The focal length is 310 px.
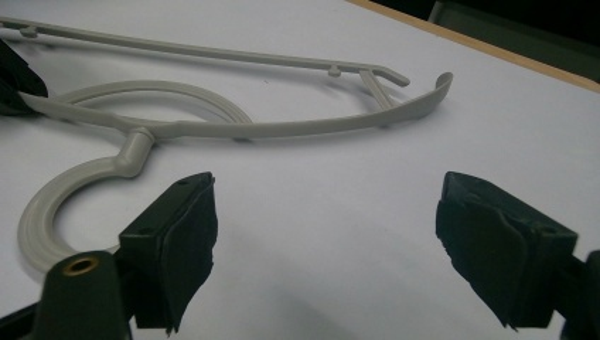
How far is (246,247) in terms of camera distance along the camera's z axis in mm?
147

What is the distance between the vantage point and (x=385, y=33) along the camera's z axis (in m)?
0.35

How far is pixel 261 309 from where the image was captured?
12.9cm

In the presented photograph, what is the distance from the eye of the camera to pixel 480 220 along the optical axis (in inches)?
2.97

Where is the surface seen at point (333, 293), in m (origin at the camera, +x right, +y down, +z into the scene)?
(0.015, 0.056, 0.138)

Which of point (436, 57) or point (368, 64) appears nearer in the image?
point (368, 64)

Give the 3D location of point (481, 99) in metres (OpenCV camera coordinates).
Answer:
(0.165, -0.063, 0.276)

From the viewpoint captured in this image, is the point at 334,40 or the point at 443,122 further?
the point at 334,40

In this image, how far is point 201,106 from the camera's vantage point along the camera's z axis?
0.699 ft

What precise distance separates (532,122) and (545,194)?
3.57 inches

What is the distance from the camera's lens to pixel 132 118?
18.2 centimetres

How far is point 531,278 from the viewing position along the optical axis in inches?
2.50

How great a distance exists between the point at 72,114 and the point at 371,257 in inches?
7.40

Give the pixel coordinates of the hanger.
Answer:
[234, 128]

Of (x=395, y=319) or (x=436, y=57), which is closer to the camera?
(x=395, y=319)

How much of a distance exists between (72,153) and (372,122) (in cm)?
18.6

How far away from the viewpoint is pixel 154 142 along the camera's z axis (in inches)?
7.22

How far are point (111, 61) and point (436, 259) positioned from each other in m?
0.26
